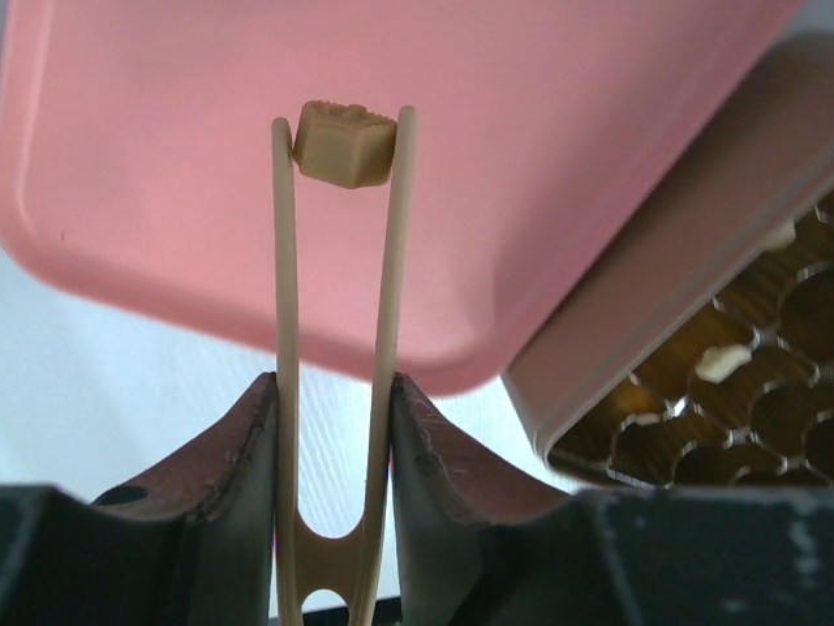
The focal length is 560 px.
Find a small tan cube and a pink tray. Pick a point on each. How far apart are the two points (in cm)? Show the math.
Small tan cube: at (344, 146), depth: about 12.0 cm
Pink tray: at (567, 91), depth: about 19.8 cm
Gap in the image plane: about 9.1 cm
Depth gap = 19.8 - 12.0 = 7.8 cm
Straight-line distance = sqrt(gap in the image plane^2 + depth gap^2) = sqrt(9.1^2 + 7.8^2) = 12.0 cm
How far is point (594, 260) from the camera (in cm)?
23.0
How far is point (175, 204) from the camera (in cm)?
21.1
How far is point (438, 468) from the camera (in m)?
0.083
